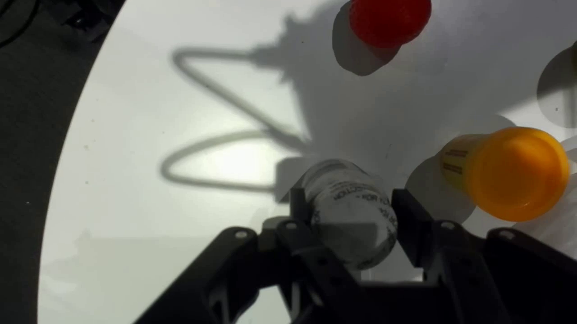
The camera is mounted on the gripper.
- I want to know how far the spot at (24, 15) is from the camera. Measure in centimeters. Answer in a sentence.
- The picture puts the spot at (24, 15) at a depth of 93.0 cm.
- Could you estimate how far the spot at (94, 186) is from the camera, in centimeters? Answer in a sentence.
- The spot at (94, 186) has a depth from the camera of 23.7 cm.
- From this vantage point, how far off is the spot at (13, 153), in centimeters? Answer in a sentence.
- The camera sees the spot at (13, 153) at a depth of 99.8 cm.
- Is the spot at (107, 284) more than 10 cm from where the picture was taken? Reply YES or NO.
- YES
